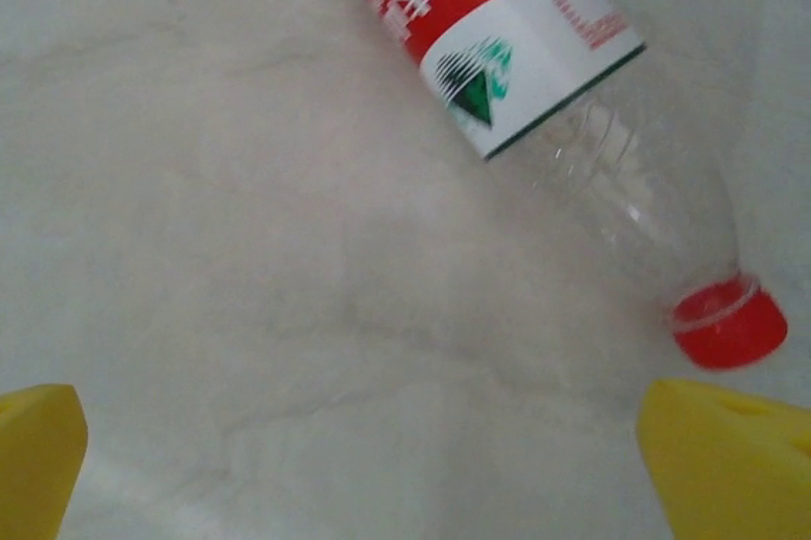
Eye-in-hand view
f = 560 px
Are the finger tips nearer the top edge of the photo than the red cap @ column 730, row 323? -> no
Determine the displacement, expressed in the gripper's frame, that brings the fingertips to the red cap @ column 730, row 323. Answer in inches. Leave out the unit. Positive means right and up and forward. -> (+4.7, -1.6, +2.9)
